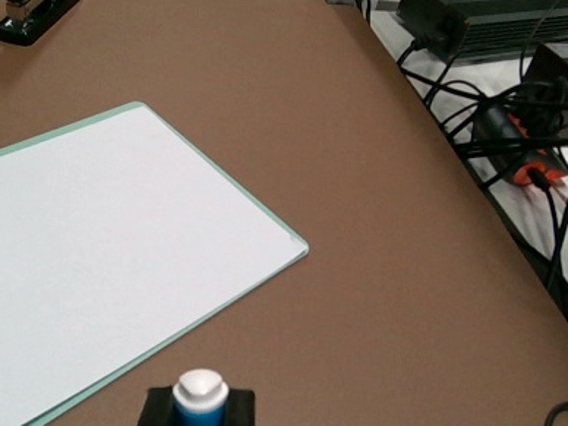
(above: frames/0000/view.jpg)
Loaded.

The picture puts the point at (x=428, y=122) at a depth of 58 centimetres.
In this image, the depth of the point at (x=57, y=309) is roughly 34 centimetres.
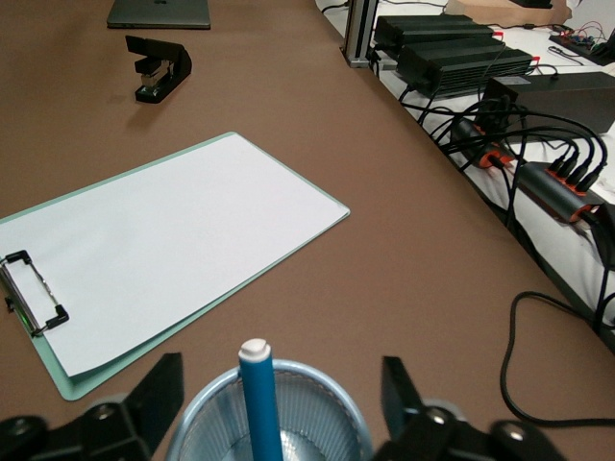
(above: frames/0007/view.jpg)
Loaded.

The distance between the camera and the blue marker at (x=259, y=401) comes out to 17 centimetres.
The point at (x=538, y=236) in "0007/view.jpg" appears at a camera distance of 44 centimetres.
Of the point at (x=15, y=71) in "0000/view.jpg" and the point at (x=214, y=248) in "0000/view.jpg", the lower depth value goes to the point at (x=214, y=248) in "0000/view.jpg".
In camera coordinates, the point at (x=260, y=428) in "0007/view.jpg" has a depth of 17 centimetres.
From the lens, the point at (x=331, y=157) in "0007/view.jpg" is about 50 centimetres away.
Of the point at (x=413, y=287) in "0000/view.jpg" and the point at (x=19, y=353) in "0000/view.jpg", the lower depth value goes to the point at (x=19, y=353) in "0000/view.jpg".
